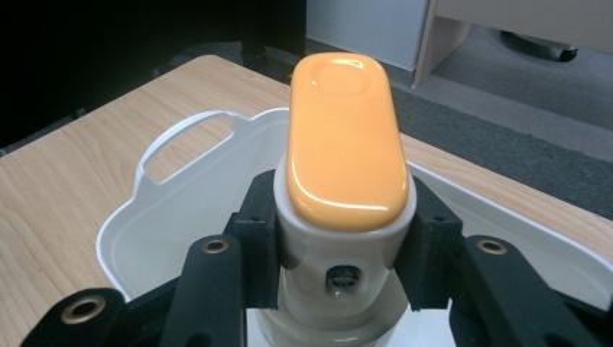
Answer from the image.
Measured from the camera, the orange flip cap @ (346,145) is 76 mm away.
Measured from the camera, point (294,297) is 90 mm away.
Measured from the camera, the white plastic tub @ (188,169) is 226 mm away.
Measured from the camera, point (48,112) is 1113 mm away.
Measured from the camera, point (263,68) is 1599 mm away.
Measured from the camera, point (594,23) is 1001 mm away.
